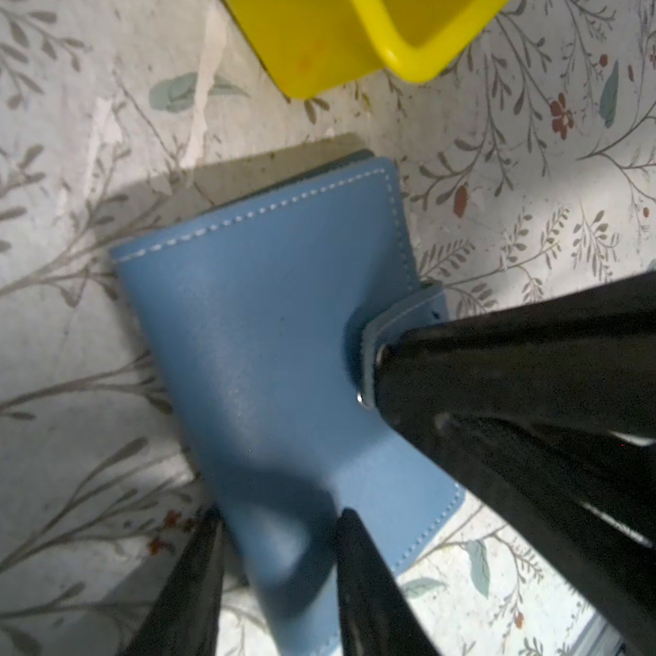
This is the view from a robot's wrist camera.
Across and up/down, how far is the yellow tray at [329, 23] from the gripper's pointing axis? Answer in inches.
0.4 in right, then 3.9 in up

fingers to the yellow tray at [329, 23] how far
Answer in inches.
4.1 in

